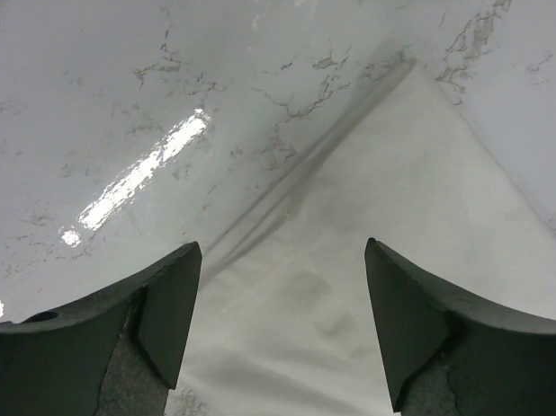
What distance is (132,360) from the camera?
0.085 m

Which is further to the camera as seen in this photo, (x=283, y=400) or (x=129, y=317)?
(x=283, y=400)

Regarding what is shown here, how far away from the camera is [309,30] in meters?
0.190

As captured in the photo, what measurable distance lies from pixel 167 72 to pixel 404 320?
0.538ft

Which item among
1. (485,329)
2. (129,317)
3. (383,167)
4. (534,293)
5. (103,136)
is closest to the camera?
(485,329)

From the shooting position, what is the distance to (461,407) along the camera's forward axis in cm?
7.1

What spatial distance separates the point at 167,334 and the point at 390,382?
0.074 m

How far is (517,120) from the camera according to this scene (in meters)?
0.213

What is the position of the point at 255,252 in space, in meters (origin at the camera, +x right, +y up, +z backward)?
(-0.013, -0.026, -0.207)

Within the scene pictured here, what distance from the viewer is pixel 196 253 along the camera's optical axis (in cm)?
14.5

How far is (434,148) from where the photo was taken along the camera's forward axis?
209 millimetres

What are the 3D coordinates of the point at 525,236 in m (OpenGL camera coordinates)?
(0.164, -0.019, -0.227)

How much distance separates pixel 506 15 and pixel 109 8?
220mm

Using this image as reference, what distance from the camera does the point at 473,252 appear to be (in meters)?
0.224

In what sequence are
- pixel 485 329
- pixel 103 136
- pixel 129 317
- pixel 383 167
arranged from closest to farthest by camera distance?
pixel 485 329
pixel 129 317
pixel 103 136
pixel 383 167

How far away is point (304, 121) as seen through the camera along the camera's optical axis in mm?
198

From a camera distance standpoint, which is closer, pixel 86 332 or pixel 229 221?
pixel 86 332

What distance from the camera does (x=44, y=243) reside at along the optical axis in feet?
0.632

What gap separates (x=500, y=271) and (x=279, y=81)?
0.188 metres

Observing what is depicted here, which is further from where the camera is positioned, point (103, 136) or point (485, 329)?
point (103, 136)

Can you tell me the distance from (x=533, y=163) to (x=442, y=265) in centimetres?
8.7

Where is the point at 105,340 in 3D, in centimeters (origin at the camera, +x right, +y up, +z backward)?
(-3.5, -2.7, -7.2)

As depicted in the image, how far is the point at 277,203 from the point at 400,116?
0.289 feet
